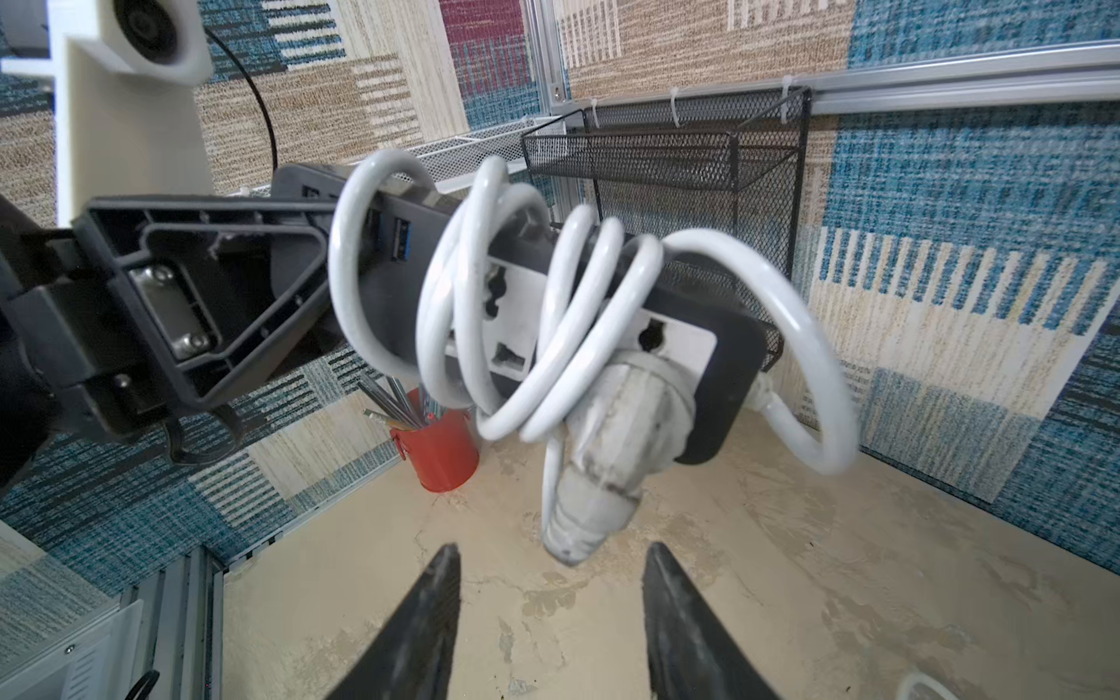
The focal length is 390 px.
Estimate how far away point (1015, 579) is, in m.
0.362
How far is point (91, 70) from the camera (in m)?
0.128
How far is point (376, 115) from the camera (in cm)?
53.2
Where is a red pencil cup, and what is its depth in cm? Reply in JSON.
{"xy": [441, 450], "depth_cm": 53.7}
